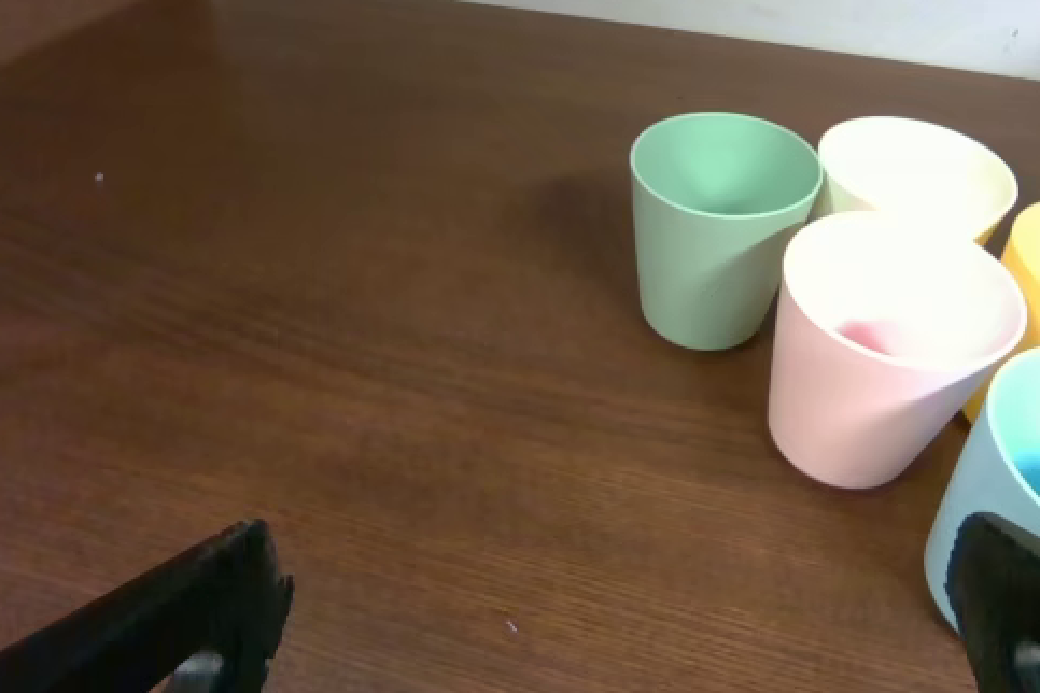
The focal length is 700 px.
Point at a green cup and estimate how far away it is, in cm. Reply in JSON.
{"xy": [724, 168], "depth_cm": 31.1}
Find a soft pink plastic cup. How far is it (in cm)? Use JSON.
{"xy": [903, 315], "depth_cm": 27.0}
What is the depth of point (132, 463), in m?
0.26
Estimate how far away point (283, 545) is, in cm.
24.1
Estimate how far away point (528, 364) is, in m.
0.31
